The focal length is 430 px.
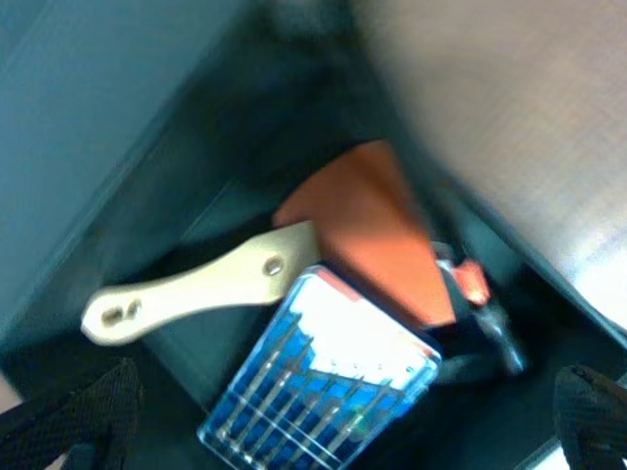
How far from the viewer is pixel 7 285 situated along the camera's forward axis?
19.8 centimetres

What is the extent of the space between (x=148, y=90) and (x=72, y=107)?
60 mm

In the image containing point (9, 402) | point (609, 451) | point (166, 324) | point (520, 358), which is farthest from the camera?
point (9, 402)

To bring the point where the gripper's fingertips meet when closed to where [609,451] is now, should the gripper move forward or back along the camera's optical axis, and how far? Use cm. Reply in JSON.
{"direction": "back", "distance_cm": 2.1}

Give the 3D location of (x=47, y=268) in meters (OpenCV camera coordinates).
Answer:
(-0.111, 0.014, 0.186)

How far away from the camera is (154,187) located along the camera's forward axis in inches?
7.65

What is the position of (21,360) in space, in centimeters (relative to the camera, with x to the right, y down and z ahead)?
(-13.5, 5.9, 20.8)

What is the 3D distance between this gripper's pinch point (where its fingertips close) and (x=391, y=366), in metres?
0.10

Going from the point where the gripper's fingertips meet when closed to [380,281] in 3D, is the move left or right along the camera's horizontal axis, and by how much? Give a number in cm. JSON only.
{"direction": "right", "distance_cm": 2.6}

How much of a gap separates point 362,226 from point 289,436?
11.5 centimetres

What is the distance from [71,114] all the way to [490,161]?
0.20m

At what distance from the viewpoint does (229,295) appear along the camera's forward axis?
0.21 m

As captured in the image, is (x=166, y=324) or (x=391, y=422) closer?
(x=391, y=422)

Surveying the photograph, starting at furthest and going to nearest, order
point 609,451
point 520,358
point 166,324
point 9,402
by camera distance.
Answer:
point 9,402
point 166,324
point 520,358
point 609,451

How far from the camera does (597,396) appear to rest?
0.07 metres

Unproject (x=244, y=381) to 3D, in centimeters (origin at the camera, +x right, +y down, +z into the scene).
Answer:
(-3.4, 7.5, 22.0)

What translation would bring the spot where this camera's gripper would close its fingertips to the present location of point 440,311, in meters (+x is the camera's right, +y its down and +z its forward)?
(0.053, 0.002, 0.102)

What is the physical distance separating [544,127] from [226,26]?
152 mm

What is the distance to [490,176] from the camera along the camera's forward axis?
0.680ft

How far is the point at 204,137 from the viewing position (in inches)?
7.67

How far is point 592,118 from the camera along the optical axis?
7.57 inches

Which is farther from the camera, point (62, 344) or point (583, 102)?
point (62, 344)

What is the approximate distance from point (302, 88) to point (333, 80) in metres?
0.02

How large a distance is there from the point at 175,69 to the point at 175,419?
18.4 centimetres

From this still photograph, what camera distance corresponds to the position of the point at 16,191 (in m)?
0.22

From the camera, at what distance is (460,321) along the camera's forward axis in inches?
7.98

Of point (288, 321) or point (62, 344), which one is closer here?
point (288, 321)
